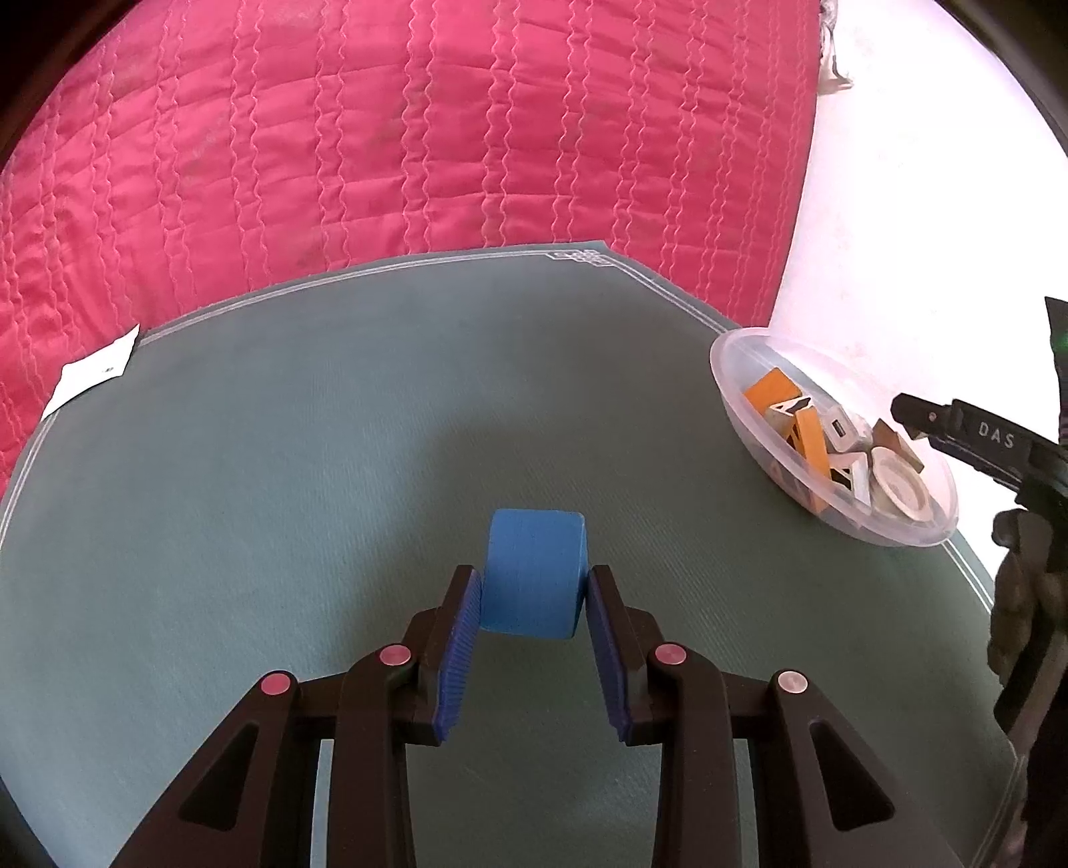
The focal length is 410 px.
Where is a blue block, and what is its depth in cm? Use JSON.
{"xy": [535, 559], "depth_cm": 11.8}
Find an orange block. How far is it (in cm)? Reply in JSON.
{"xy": [773, 387], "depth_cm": 25.4}
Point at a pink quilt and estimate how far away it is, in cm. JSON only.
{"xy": [435, 133], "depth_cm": 34.6}
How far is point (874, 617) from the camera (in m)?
0.15
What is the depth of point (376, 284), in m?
0.37
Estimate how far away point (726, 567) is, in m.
0.17
